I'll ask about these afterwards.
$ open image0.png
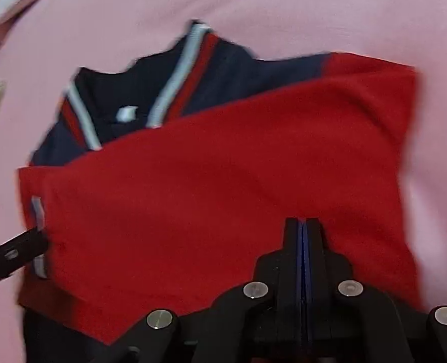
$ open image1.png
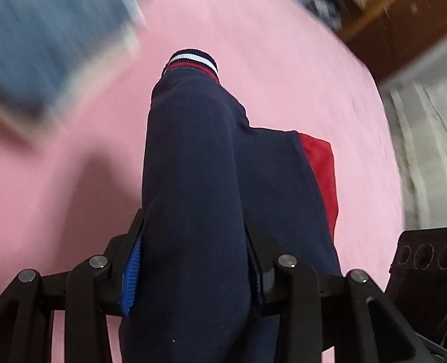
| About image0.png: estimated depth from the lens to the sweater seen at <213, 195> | 14 centimetres |
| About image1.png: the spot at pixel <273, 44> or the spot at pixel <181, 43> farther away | the spot at pixel <273, 44> |
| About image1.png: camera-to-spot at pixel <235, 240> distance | 9 centimetres |
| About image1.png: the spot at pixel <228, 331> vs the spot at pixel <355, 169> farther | the spot at pixel <355, 169> |
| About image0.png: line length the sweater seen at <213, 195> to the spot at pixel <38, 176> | 16 centimetres |
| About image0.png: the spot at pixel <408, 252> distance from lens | 10 centimetres |
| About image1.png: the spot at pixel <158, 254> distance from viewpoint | 9 centimetres |
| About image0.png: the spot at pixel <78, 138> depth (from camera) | 21 centimetres |
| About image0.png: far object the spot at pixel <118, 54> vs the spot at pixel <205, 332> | the spot at pixel <118, 54> |
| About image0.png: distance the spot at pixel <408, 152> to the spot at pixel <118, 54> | 20 centimetres |
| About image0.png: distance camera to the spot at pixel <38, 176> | 21 centimetres |
